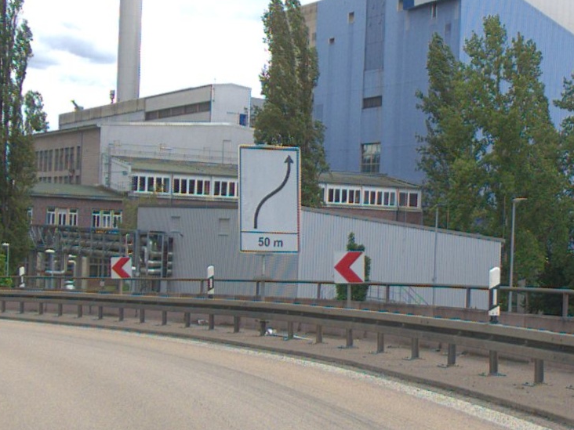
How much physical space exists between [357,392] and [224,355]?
6641 mm

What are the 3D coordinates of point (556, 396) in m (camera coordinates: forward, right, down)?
(13.12, 2.83, 1.82)

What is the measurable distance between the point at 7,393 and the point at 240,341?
7543 millimetres

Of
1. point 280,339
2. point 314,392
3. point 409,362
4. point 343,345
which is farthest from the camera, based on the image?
point 280,339

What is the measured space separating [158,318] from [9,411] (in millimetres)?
18089

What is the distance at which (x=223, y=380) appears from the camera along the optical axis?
17.0 metres

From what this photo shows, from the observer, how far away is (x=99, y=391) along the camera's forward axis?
53.3ft

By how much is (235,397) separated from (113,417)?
1.96 meters

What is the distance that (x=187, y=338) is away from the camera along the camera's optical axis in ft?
84.0

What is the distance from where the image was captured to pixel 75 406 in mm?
14566

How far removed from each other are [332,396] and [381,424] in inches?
102

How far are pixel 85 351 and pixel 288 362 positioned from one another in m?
5.68

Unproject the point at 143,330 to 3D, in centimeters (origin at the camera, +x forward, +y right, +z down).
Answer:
(2819, -316, 246)

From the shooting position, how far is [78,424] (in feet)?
42.3

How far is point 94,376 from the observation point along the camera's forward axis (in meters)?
18.4

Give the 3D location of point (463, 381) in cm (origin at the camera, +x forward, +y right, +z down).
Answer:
(1495, 210, 190)

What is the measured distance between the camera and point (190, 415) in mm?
13428

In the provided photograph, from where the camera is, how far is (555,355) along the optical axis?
13330 millimetres

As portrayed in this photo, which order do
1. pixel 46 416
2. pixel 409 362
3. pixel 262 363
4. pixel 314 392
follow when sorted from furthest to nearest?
pixel 262 363 > pixel 409 362 > pixel 314 392 > pixel 46 416

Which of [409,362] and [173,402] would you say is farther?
[409,362]

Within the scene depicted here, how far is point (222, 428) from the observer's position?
12.3m

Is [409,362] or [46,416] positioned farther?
[409,362]
